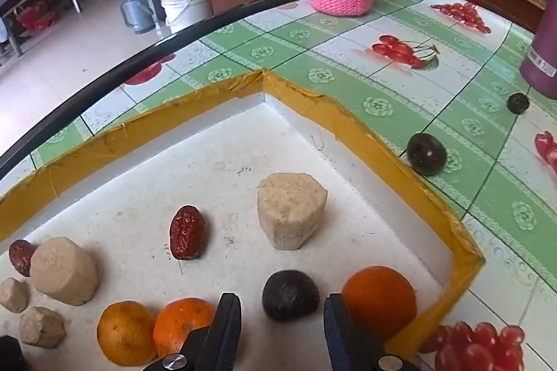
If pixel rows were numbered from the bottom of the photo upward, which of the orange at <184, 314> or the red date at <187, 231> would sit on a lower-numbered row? The orange.
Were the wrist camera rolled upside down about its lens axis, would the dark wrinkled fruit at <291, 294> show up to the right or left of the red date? Left.
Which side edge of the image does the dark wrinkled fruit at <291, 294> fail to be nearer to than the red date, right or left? Left.
